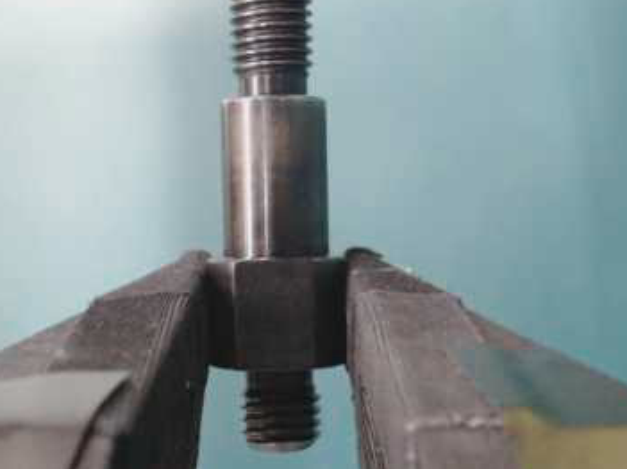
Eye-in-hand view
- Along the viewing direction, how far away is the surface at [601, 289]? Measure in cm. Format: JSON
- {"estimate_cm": 31.1}
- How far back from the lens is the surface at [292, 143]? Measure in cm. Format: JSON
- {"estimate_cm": 16.0}
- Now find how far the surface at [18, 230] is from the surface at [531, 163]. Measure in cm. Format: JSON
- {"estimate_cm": 14.5}
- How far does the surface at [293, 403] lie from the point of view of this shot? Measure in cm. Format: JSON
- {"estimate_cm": 16.0}
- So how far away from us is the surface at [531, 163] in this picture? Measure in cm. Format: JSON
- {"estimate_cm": 32.7}
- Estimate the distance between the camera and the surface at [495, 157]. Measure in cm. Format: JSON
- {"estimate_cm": 32.8}
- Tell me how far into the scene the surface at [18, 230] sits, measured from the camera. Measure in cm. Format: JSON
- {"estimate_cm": 32.7}
